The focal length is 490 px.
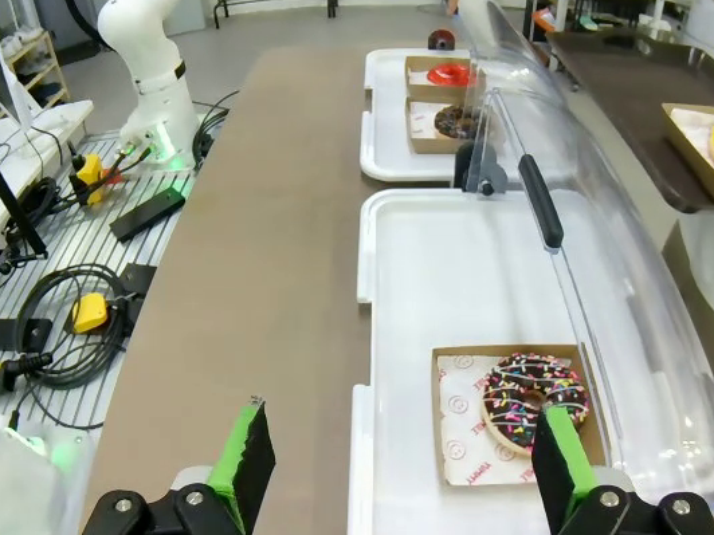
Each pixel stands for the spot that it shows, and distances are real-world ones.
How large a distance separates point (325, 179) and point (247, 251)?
0.539 feet

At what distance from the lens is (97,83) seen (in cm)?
327.3

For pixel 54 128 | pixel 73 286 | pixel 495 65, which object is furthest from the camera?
pixel 54 128

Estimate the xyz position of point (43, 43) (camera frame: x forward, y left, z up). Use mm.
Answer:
(2874, 2400, 1712)

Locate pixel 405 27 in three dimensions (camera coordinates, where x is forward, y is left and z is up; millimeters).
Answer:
(3443, -366, 1867)

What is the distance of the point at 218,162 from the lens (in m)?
0.728

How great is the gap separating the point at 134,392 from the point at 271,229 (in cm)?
26.3

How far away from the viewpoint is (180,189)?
92.6 cm

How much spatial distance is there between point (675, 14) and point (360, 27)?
2332 millimetres

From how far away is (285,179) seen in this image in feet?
2.242

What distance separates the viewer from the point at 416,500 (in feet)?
1.191

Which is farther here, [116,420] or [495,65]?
[495,65]

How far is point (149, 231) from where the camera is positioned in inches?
33.52

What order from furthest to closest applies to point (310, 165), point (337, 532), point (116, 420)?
1. point (310, 165)
2. point (116, 420)
3. point (337, 532)

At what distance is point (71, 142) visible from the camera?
1091mm

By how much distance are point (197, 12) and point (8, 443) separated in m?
4.121

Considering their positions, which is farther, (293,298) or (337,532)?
(293,298)

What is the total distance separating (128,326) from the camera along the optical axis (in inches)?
26.71

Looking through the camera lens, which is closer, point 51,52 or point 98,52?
point 51,52

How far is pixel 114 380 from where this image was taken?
0.633 m

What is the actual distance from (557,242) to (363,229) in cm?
29.2

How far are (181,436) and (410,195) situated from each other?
1.261 feet

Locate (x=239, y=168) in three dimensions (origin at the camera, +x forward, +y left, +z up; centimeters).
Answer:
(71.1, 17.8, 15.0)
